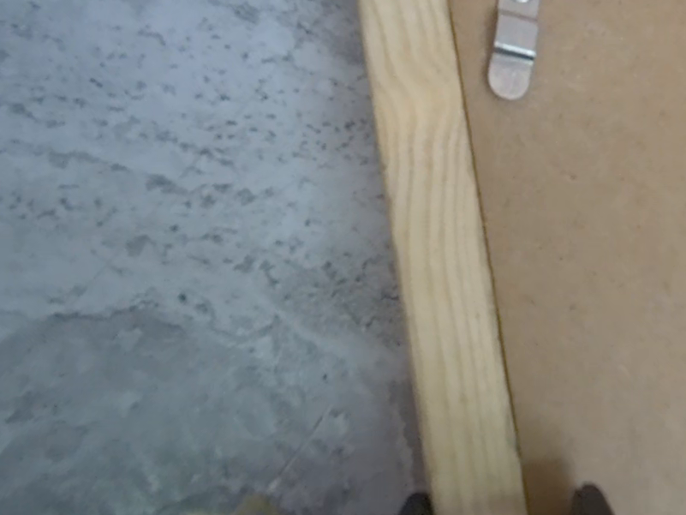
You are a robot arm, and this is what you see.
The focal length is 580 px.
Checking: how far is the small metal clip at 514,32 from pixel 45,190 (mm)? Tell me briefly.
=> It's about 85 mm.
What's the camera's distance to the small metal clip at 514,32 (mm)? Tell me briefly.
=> 97 mm.
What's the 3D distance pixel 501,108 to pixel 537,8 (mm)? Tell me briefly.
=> It's about 19 mm.
